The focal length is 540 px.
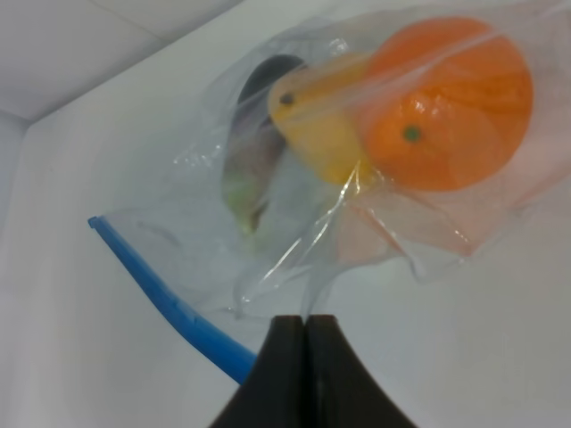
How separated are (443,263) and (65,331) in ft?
1.42

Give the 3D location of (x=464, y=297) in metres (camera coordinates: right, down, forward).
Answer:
(0.090, 0.042, 0.277)

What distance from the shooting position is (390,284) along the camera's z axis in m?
0.31

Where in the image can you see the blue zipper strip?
(169, 299)

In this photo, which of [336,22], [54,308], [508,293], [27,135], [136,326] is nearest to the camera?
[508,293]

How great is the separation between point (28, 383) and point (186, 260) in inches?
11.88

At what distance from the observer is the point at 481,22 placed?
0.30 m

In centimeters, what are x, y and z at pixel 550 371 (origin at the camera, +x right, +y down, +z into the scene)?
(11.6, 6.9, 24.2)

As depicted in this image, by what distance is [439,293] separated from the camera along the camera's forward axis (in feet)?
0.94

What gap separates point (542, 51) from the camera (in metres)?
0.28

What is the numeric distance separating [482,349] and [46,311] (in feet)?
1.66

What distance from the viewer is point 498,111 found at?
255 mm

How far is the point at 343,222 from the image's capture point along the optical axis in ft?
1.11

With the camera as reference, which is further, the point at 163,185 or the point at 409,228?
the point at 163,185

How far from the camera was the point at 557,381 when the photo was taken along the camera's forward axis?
0.24 meters

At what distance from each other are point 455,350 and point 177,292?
0.787 ft

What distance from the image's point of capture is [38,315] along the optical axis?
62.4 centimetres

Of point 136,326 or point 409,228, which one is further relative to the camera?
point 136,326
